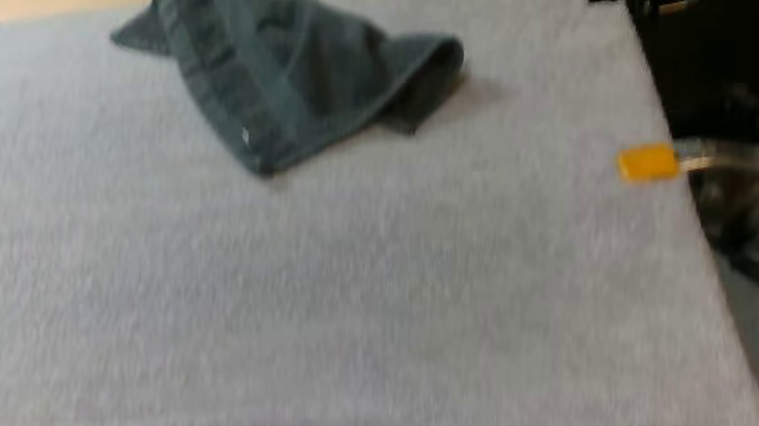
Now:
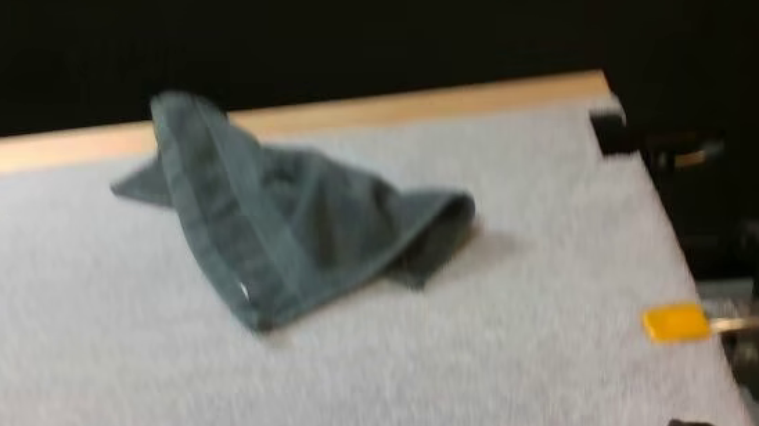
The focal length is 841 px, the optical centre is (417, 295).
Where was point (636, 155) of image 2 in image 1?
[621, 1]
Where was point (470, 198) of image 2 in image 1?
[459, 44]
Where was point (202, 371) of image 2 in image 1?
[211, 212]
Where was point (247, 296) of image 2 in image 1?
[247, 142]
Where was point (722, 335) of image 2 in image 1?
[689, 174]
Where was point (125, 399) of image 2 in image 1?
[141, 237]
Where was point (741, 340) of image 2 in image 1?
[707, 180]
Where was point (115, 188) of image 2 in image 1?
[115, 38]
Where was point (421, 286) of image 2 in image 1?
[413, 132]
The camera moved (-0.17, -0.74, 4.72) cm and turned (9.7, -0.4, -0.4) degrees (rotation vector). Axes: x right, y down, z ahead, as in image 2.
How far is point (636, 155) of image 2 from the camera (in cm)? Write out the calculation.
Same point in image 1: (621, 1)
Lens distortion: small
With the camera's turn undone = (621, 1) rotated by (-9.7, 0.4, 0.4) degrees = (620, 154)
Disparity in x = 620 - 636 = -16 px
Pixels from centre = 620 - 417 = 203 px
Depth = (focal length · move right - pixels from centre · move ahead) / disparity = (841 · (-0.17) - 203 · 4.72) / (-16) = (-142.97 - 958.16) / (-16) = -1101.13 / (-16) = 68.8 cm
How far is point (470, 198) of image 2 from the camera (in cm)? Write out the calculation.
Same point in image 1: (459, 44)
Lens distortion: small
With the camera's turn undone = (459, 44) rotated by (-9.7, 0.4, 0.4) degrees = (465, 193)
Disparity in x = 465 - 470 = -5 px, too small to triangulate
Depth by eye ≈ 58.9 cm
